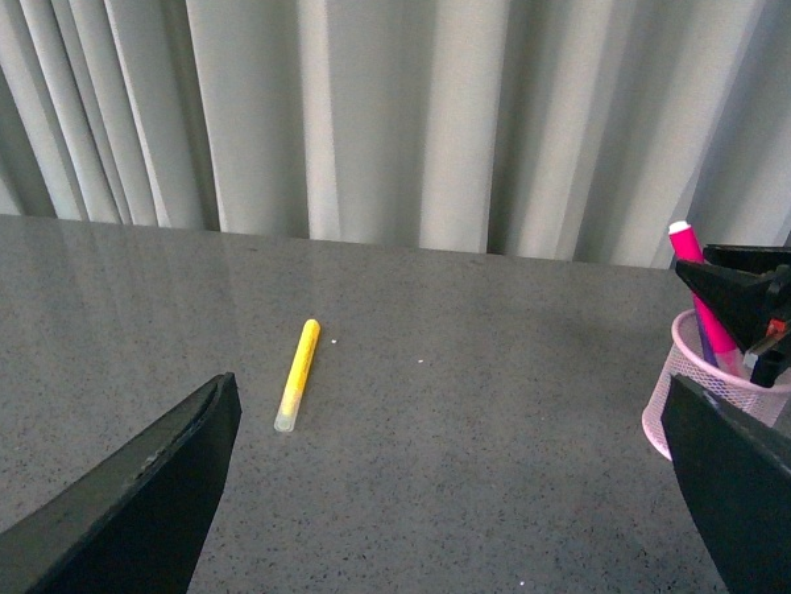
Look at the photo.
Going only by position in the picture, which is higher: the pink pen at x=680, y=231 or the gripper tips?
the pink pen at x=680, y=231

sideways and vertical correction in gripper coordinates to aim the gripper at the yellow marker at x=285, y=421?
9.8 cm left; 23.2 cm down

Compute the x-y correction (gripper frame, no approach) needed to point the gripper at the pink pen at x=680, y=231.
17.2 cm right; 6.8 cm down

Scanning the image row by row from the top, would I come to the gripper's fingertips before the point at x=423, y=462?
yes

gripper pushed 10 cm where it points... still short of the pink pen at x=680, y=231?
yes

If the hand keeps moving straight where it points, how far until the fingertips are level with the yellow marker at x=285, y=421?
~22.9 cm

